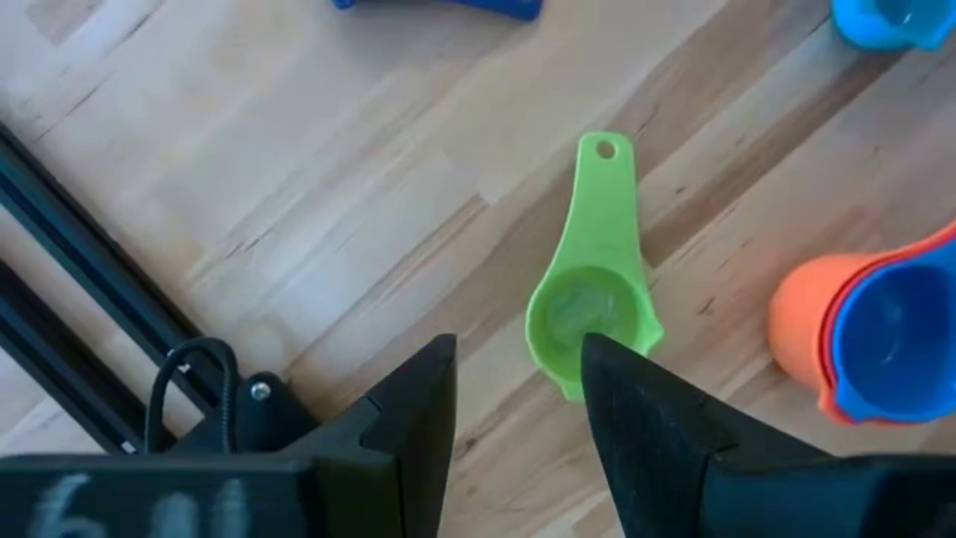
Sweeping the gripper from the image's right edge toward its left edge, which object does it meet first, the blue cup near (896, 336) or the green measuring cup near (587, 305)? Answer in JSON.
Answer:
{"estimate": "the blue cup"}
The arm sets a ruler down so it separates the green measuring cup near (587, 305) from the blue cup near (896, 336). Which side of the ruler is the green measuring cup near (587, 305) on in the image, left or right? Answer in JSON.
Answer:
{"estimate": "left"}
